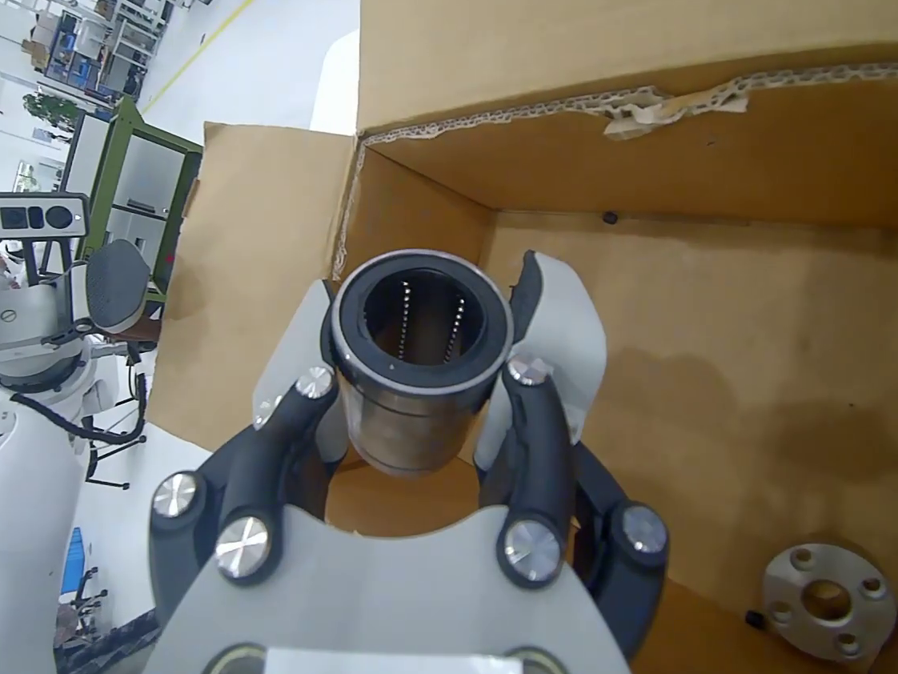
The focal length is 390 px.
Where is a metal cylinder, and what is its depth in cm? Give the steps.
Pixel: (422, 330)
Opposite edges: (362, 456), (454, 256)
Span in pixels = √((454 - 362)² + (456 - 256)²) = 220 px
Real span ≈ 7.1 cm
Distance from the camera = focal length × real span / span in pixels = 390 × 7.1 / 220 = 12.6 cm
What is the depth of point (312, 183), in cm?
24.9
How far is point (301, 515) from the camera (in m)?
0.06
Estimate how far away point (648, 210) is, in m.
0.24
